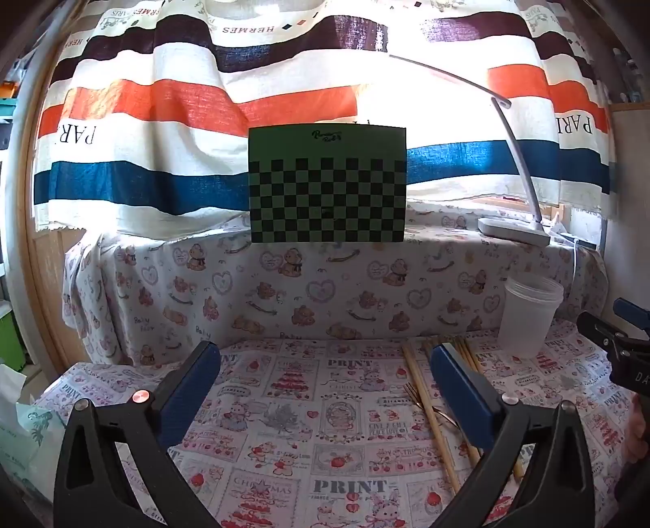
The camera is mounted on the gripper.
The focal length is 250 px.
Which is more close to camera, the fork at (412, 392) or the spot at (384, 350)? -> the fork at (412, 392)
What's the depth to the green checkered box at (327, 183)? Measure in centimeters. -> around 25.3 centimeters
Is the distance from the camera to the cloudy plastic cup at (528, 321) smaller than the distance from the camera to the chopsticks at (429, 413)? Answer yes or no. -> no
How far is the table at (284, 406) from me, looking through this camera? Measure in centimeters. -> around 21.7 centimeters
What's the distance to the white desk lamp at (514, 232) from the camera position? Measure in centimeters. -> around 30.1 centimeters
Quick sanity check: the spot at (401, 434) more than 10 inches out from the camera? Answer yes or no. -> no
